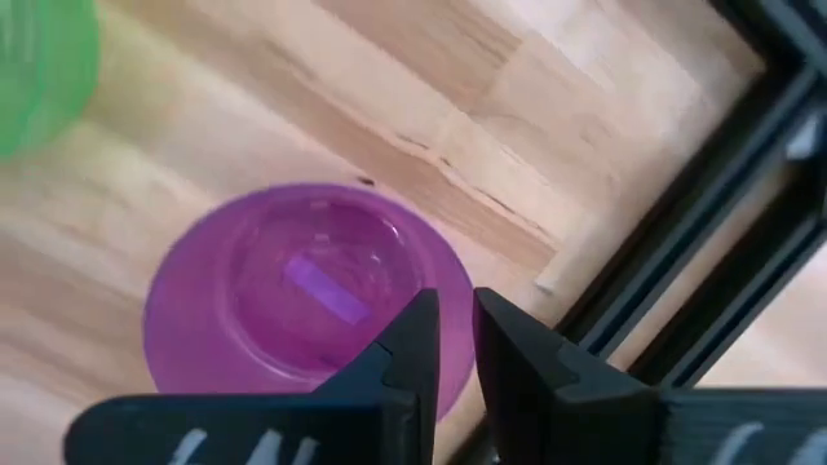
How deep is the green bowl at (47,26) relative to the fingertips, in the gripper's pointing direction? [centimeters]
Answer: about 7.2 centimeters
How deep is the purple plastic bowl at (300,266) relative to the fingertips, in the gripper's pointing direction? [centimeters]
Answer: about 8.1 centimeters
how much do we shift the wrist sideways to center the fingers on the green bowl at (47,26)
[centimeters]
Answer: left 14.6 centimeters
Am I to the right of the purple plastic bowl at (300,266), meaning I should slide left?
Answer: yes
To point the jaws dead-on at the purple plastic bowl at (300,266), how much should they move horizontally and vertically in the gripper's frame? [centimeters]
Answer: left 6.7 centimeters, down 2.7 centimeters
